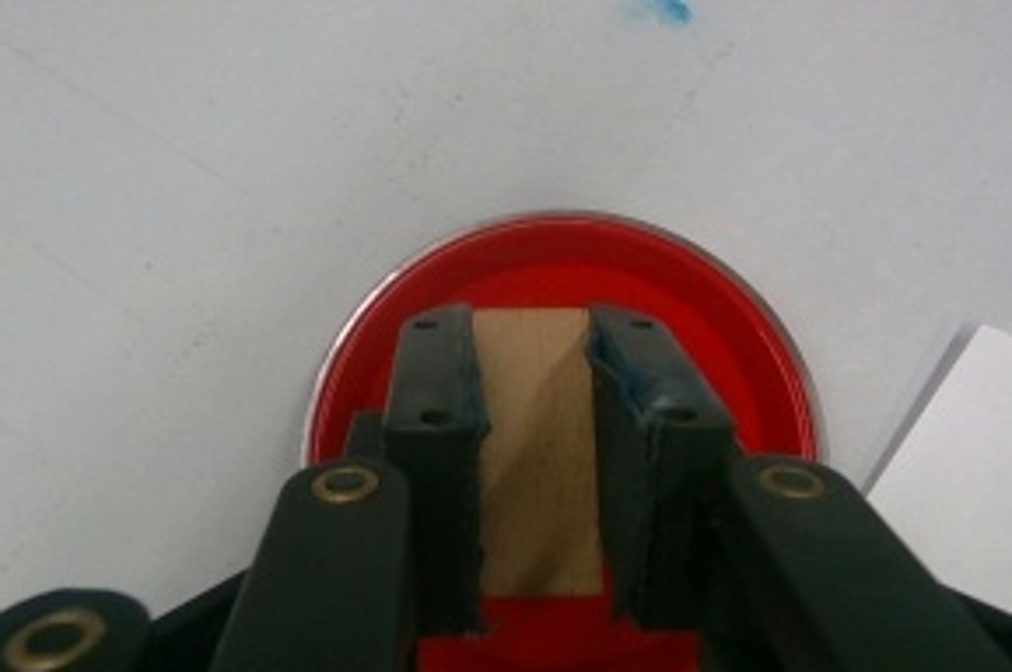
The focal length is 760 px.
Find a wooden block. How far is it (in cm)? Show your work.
Pixel: (541, 512)
Edges: (532, 311), (543, 594)
Apparent span = √((543 - 532)² + (594 - 311)²) = 283 px
Real span ≈ 3.5 cm
Depth = focal length × real span / apparent span = 760 × 3.5 / 283 = 9.4 cm
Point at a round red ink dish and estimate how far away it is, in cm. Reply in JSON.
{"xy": [562, 666], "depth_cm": 10.9}
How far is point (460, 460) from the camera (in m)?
0.07
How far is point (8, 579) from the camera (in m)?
0.13
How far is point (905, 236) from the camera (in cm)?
13.0
